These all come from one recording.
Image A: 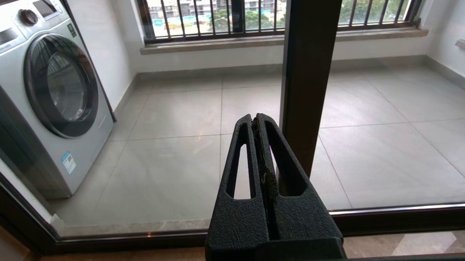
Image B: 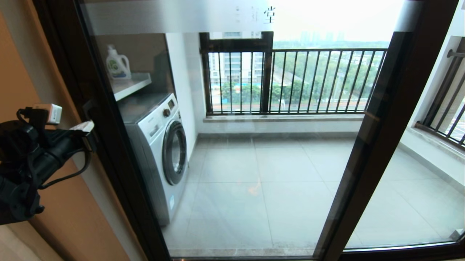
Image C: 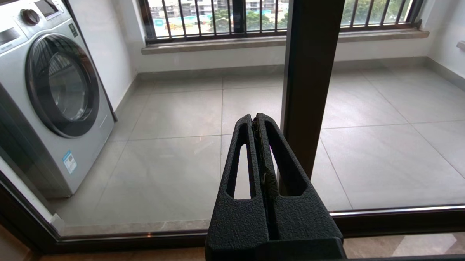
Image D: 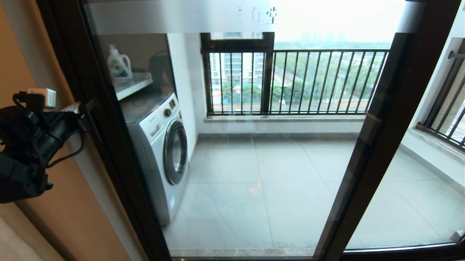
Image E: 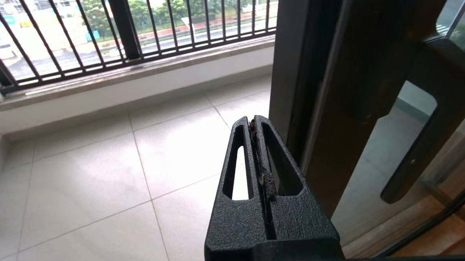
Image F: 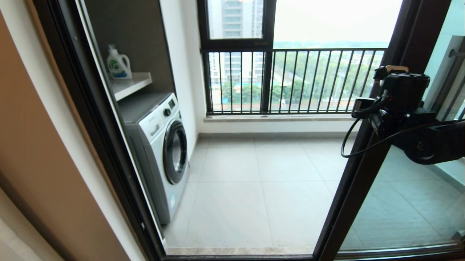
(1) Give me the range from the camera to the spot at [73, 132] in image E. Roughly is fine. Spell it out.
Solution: One hundred forty-eight centimetres.
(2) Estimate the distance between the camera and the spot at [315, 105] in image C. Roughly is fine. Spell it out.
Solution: Fifty centimetres.
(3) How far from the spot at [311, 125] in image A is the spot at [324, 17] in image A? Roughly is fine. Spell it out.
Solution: Twenty-two centimetres.
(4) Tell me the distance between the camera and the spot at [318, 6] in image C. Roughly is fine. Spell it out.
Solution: Thirty-eight centimetres.
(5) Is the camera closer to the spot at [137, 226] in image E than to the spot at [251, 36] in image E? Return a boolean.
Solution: True
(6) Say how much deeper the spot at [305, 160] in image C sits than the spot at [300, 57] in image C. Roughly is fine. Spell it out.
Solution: Seventeen centimetres.
